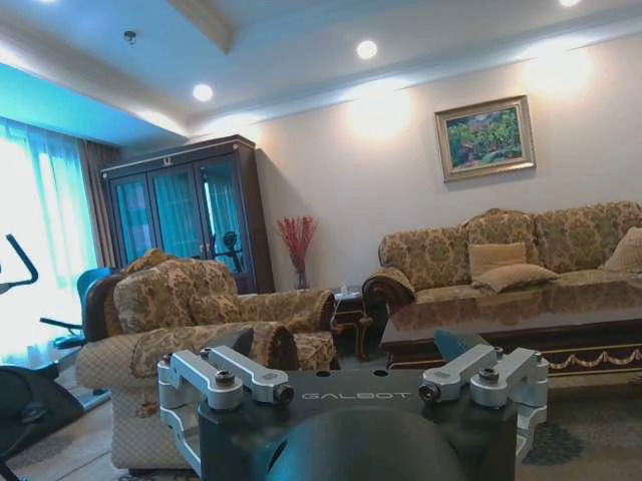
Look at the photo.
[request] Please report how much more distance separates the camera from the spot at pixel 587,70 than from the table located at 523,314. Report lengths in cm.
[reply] Approx. 161 centimeters.
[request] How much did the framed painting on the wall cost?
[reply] The photo can't tell us what the painting cost.
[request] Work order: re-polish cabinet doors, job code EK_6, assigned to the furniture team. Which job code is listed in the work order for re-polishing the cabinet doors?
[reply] The job code listed is EK_6.
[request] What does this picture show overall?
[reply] It shows a living room with ornate upholstered seating, a dark glass-fronted cabinet, a framed painting and exercise equipment by a window, seen from behind a robotic gripper.
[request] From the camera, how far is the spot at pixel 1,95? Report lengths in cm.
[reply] Approx. 282 centimeters.
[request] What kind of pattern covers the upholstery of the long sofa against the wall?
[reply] A floral, damask-like pattern
